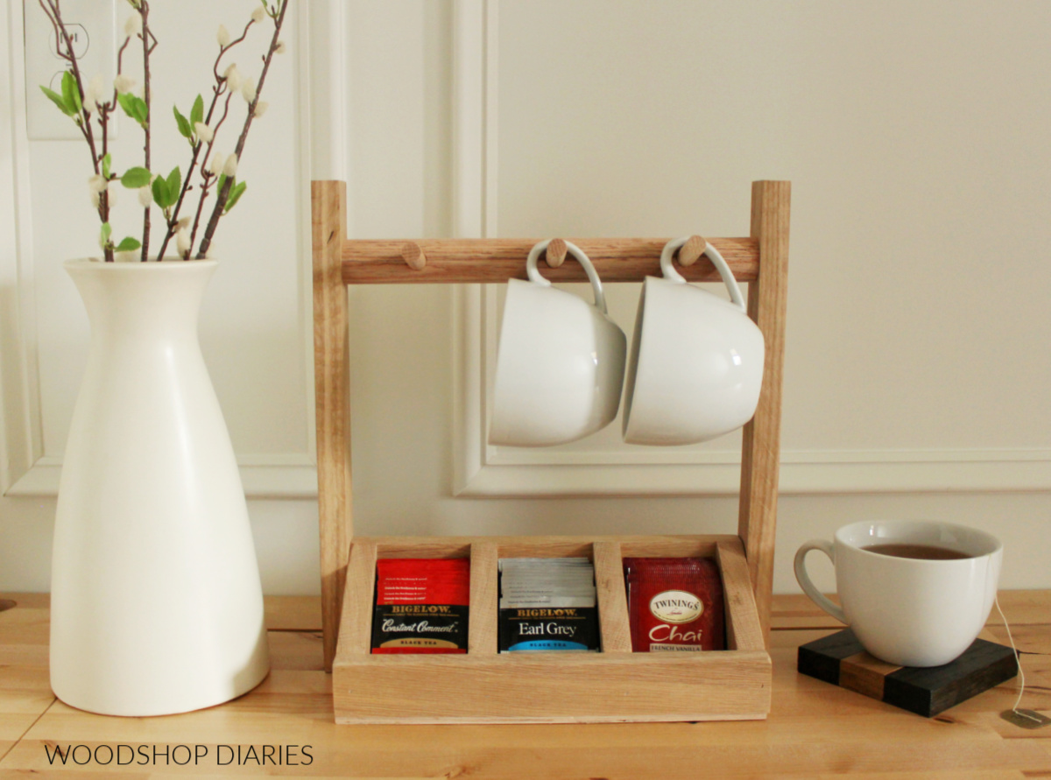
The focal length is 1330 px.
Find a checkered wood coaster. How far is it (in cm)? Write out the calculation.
Position in the image: (907, 679)
Edges: (798, 664), (1014, 675)
Size in pixels = √((1014 - 798)² + (675 - 664)²) = 216 px
Actual size ≈ 14.6 cm
Depth = focal length · actual size / size in pixels = 1330 · 14.6 / 216 = 89.9 cm
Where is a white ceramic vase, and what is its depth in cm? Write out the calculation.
Position in the image: (151, 509)
Edges: (142, 264), (161, 712)
Size in pixels = √((161 - 142)² + (712 - 264)²) = 448 px
Actual size ≈ 28.6 cm
Depth = focal length · actual size / size in pixels = 1330 · 28.6 / 448 = 84.9 cm
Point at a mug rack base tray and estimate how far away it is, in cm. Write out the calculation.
Position in the image: (550, 674)
Edges: (338, 645), (764, 645)
Size in pixels = 764 - 338 = 426 px
Actual size ≈ 27.4 cm
Depth = focal length · actual size / size in pixels = 1330 · 27.4 / 426 = 85.5 cm
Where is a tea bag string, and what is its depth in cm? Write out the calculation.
Position in the image: (1016, 661)
Edges: (998, 594), (1028, 719)
Size in pixels = √((1028 - 998)² + (719 - 594)²) = 129 px
Actual size ≈ 8.9 cm
Depth = focal length · actual size / size in pixels = 1330 · 8.9 / 129 = 91.8 cm
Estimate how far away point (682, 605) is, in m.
0.91
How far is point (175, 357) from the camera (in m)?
0.85
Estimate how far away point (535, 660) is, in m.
0.85
